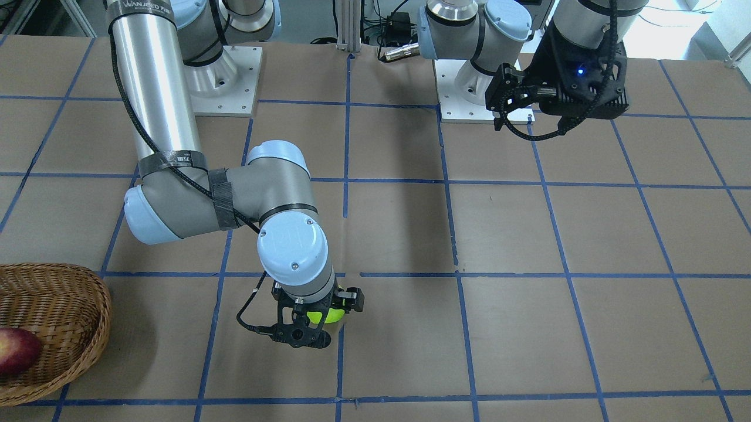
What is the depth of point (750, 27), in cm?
221.1
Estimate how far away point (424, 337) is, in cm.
79.7
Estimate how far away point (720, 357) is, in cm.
80.2
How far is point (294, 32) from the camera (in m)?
2.273
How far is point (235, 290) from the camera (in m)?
0.829
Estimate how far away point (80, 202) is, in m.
0.909
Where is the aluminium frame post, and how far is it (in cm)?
(348, 12), 108.9 cm
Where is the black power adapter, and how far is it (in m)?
(399, 23), 2.229 m
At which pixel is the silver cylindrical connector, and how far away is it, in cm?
(406, 50), 117.3 cm
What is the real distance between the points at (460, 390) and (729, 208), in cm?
80.6
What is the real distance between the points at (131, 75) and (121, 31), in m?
0.058
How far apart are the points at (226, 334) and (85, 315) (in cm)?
26.7
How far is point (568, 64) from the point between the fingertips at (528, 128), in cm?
16.7
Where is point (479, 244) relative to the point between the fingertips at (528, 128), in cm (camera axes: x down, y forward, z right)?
18.9, 31.8, 0.9
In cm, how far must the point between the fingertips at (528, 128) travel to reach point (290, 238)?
37.0
